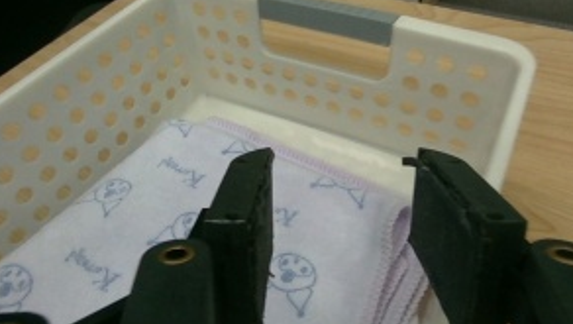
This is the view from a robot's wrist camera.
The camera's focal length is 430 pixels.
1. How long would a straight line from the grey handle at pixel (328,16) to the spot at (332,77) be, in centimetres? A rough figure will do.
approx. 3 cm
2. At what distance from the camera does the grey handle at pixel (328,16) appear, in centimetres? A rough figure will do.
approx. 22 cm
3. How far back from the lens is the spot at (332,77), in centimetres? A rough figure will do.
approx. 24 cm
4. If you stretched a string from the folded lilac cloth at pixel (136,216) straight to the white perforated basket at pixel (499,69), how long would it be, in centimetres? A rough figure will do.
approx. 18 cm
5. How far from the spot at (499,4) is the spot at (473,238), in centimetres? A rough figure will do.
approx. 152 cm
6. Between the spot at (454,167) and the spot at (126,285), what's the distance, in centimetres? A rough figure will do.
approx. 15 cm
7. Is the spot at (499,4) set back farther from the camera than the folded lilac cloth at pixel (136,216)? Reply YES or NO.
YES
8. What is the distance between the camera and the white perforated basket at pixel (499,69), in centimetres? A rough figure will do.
approx. 18 cm
